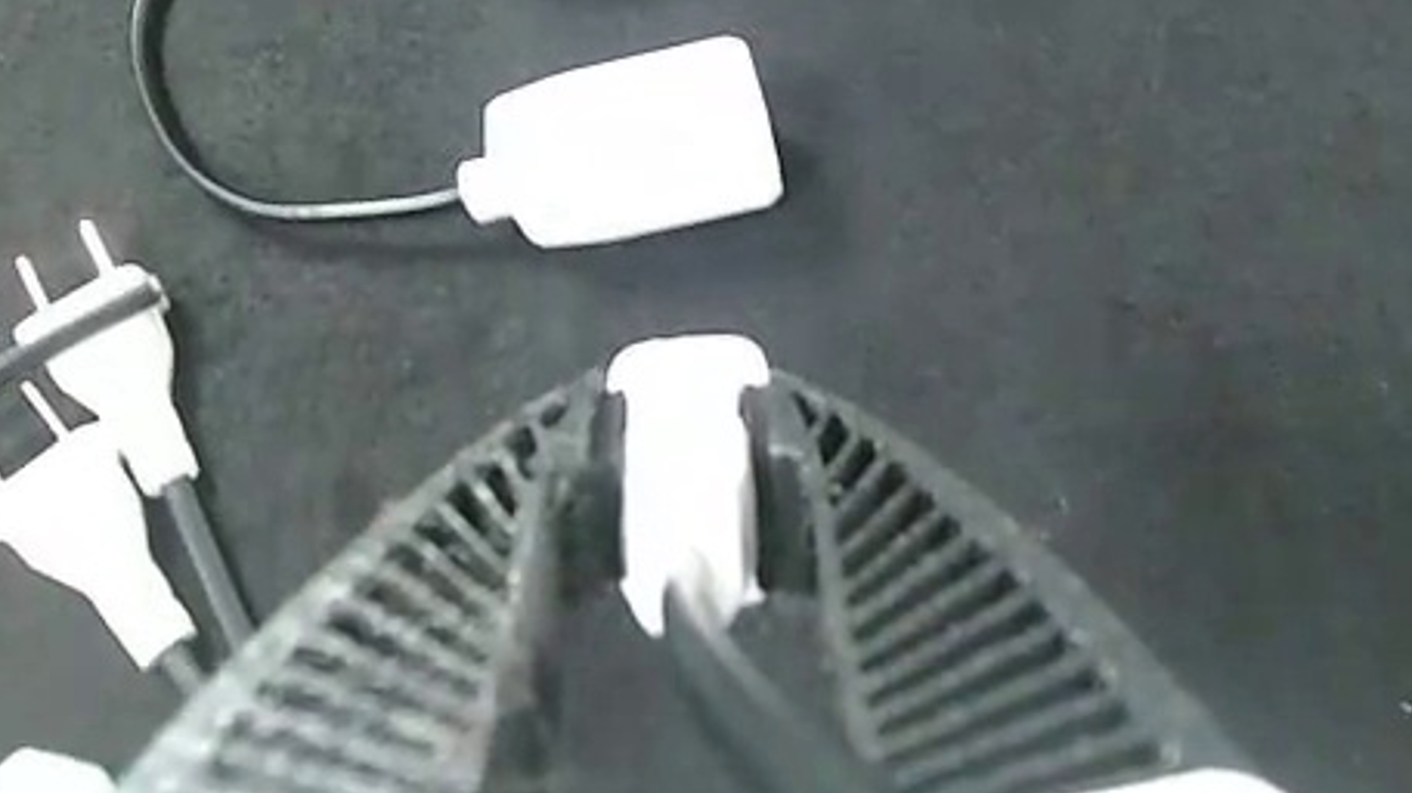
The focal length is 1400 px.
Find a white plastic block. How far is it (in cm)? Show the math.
Pixel: (685, 503)
Edges: (620, 489), (753, 481)
Span in the image = √((753 − 620)² + (489 − 481)²) = 133 px
True span ≈ 1.2 cm
Depth = focal length × true span / span in the image = 1400 × 1.2 / 133 = 12.6 cm
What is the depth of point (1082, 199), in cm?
25.1
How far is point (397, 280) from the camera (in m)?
0.26
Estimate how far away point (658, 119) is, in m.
0.24
